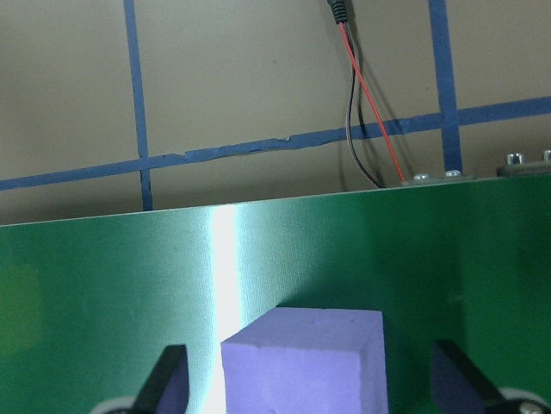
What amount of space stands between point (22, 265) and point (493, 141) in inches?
12.81

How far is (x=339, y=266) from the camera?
0.207 metres

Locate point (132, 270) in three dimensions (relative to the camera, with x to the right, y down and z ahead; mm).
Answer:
(-94, 41, 255)

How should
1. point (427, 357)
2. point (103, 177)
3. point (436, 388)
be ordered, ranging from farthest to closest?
point (103, 177)
point (427, 357)
point (436, 388)

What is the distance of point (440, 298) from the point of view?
0.622 feet

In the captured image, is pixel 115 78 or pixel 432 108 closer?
pixel 432 108

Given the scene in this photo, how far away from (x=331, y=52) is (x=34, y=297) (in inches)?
10.61

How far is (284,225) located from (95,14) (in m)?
0.272

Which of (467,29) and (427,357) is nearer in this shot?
(427,357)

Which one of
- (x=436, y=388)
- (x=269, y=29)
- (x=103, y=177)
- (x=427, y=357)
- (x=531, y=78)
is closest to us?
(x=436, y=388)

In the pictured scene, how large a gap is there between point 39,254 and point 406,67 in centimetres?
27.9

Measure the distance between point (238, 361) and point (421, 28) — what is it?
0.730 feet

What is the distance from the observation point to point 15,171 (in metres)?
0.390

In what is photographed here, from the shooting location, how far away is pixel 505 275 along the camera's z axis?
18.0cm

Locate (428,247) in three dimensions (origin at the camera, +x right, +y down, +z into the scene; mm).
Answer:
(72, 19, 191)

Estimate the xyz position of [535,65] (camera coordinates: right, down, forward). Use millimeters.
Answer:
(148, -81, 228)

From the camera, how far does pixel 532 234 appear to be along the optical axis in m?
0.176

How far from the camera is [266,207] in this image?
0.727ft

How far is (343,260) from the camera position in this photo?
0.677 ft

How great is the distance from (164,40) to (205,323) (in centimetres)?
22.4

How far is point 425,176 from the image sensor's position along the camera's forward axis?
0.249m

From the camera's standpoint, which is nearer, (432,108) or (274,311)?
(274,311)

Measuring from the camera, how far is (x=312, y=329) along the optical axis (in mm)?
169
